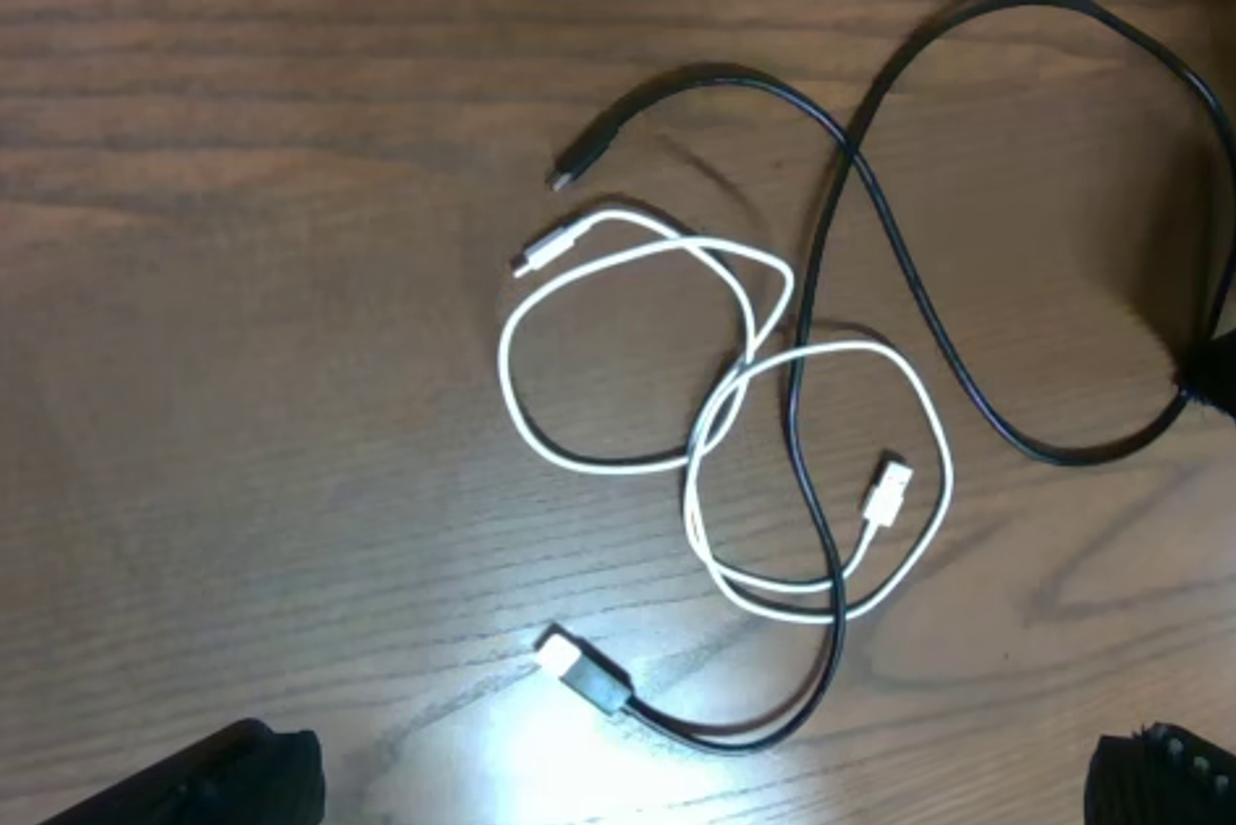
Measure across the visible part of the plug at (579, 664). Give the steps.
Real size ≈ 4.1 cm
Edge pixels: (542, 637), (626, 700)
Size in pixels = √((626 − 542)² + (700 − 637)²) = 105 px
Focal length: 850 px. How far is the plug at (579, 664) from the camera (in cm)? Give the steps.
Distance from the camera = focal length × real size ÷ size in pixels = 850 × 4.1 ÷ 105 = 33.2 cm
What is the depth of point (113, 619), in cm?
28.2
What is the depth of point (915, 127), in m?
0.333
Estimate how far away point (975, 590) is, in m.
0.376
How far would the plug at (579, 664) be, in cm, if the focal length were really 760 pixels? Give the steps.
Distance from the camera = focal length × real size ÷ size in pixels = 760 × 4.1 ÷ 105 = 29.7 cm
